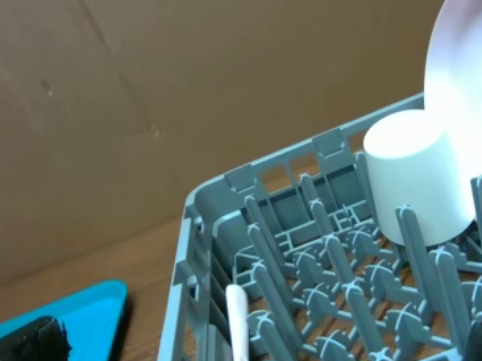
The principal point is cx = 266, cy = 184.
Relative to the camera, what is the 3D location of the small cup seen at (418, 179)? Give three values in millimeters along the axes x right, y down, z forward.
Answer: (105, -3, 295)
